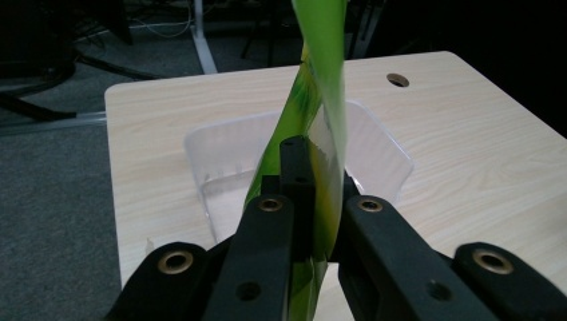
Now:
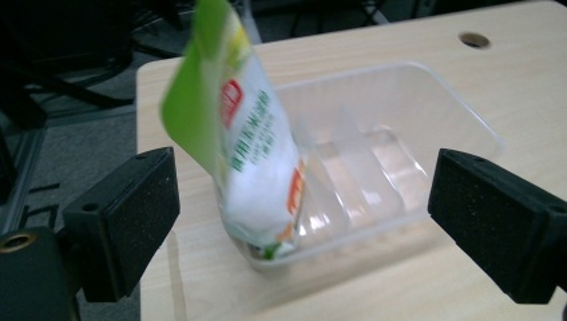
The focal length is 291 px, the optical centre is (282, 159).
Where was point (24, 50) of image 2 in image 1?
out of view
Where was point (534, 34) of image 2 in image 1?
[439, 78]
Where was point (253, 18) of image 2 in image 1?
[205, 38]
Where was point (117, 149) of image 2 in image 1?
[56, 165]
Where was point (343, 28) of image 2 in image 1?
[290, 54]
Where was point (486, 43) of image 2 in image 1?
[406, 83]
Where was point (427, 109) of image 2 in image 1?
[362, 136]
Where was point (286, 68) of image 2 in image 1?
[247, 96]
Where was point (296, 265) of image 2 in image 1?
hidden
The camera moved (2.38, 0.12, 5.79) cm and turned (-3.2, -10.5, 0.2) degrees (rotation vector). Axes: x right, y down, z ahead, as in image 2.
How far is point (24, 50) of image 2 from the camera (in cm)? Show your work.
In image 1: out of view, so can't triangulate
Depth by eye ≈ 113.7 cm
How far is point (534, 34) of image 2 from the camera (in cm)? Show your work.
In image 1: (439, 78)
Lens distortion: small
Without the rotation = (439, 78) rotated by (3.2, 10.5, -0.2) degrees = (520, 47)
Parallax in x = 520 − 534 = -14 px
Pixels from centre = 520 − 282 = 238 px
Depth = (focal length × move right − pixels from centre × move ahead) ÷ parallax = (291 × 2.38 − 238 × 5.79) ÷ (-14) = (692.58 − 1378.02) ÷ (-14) = -685.44 ÷ (-14) = 49.0 cm
